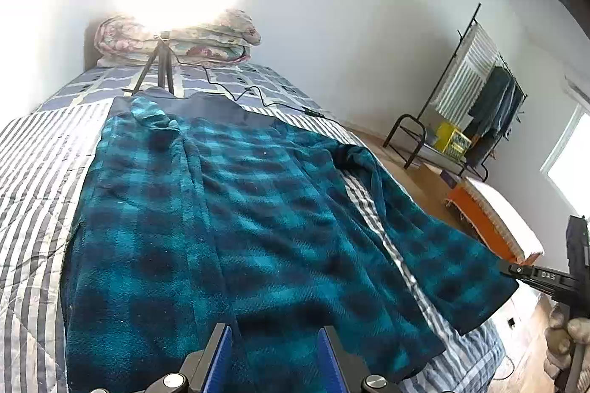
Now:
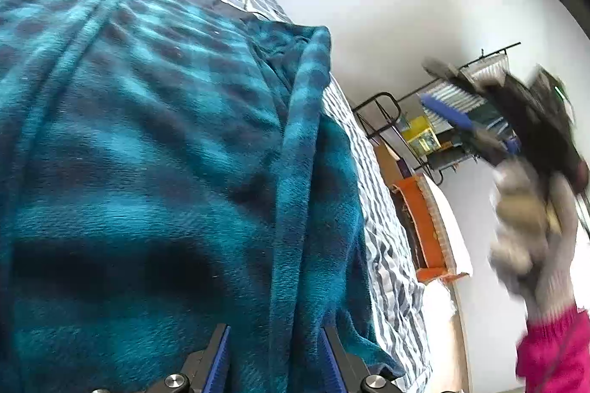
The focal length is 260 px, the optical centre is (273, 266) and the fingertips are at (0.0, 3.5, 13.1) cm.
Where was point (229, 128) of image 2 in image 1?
[308, 233]
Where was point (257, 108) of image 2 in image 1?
[318, 212]
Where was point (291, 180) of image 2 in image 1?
[353, 252]
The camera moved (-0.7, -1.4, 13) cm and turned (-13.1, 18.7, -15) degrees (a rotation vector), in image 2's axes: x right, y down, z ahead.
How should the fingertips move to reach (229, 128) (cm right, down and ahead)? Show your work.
Match in image 1: (308, 233)
Lens distortion: too large to triangulate
Depth by eye ~ 15.6 cm
Right of the camera ~ -3.0 cm
Down from the camera ~ -9.4 cm
Offset = (right, down, depth) - fingertips = (-3.0, -9.4, 15.6) - (0.0, 3.5, 13.1) = (-3.0, -12.9, 2.5) cm
Would the fingertips close on that exact spot? no
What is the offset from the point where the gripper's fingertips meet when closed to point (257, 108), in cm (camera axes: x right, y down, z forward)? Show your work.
Match in image 1: (318, 212)
Lens distortion: too large to triangulate
Depth by eye ~ 18.1 cm
Right of the camera ~ -1.3 cm
Down from the camera ~ -12.7 cm
Offset = (right, down, depth) - fingertips = (-1.3, -12.7, 18.1) - (0.0, 3.5, 13.1) = (-1.3, -16.2, 5.0) cm
Would the fingertips close on that exact spot? no
